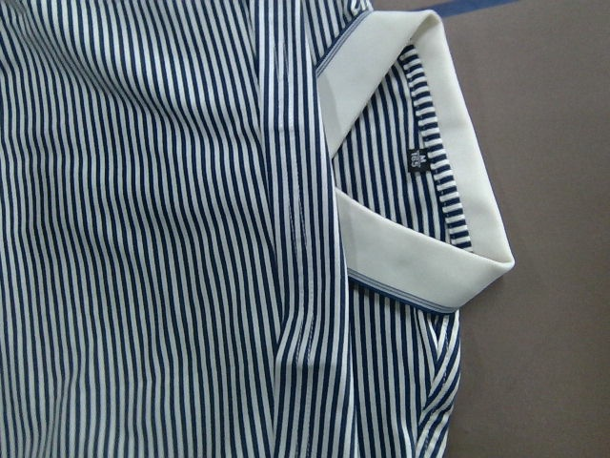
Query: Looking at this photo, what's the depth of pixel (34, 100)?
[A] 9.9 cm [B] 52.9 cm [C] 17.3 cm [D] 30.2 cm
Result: D
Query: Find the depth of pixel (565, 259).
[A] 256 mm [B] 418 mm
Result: A
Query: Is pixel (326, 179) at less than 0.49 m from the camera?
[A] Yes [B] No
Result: A
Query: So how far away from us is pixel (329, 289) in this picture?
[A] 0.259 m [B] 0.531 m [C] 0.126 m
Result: A
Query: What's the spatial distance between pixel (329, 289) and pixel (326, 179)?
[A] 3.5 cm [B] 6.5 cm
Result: B
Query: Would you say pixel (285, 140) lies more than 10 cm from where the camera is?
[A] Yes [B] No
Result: A
